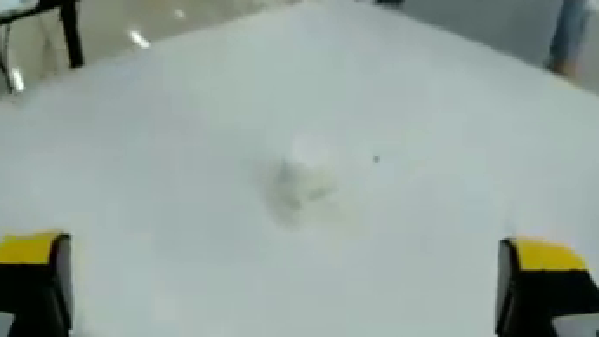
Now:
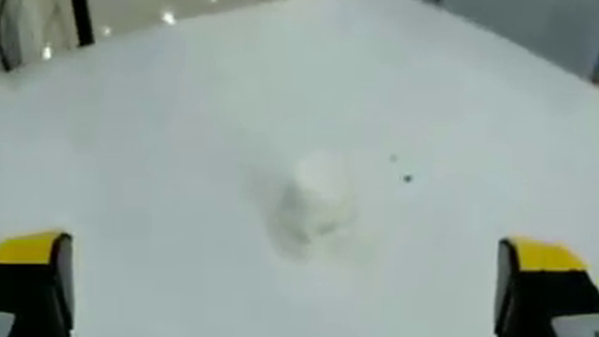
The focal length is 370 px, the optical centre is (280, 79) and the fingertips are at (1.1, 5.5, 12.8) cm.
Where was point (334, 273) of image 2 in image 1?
[326, 250]
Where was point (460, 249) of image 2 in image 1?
[443, 226]
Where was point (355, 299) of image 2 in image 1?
[348, 267]
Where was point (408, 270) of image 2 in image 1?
[394, 242]
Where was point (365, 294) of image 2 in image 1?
[357, 263]
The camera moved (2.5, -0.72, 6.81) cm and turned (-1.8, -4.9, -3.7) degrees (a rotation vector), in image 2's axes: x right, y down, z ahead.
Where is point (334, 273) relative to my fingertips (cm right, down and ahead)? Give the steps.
Same point in image 1: (326, 250)
Lens distortion: too large to triangulate
Depth: about 27.5 cm
Right of the camera: about 4.5 cm
Down from the camera: about 16.2 cm
From the fingertips = (right, down, depth) - fingertips = (4.5, 16.2, 27.5) - (1.1, 5.5, 12.8) = (3.4, 10.7, 14.7) cm
Between the fingers? no
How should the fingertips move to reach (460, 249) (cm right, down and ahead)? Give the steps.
Same point in image 1: (443, 226)
Lens distortion: too large to triangulate
Depth: about 29.4 cm
Right of the camera: about 17.2 cm
Down from the camera: about 16.2 cm
From the fingertips = (right, down, depth) - fingertips = (17.2, 16.2, 29.4) - (1.1, 5.5, 12.8) = (16.1, 10.7, 16.6) cm
Between the fingers? no
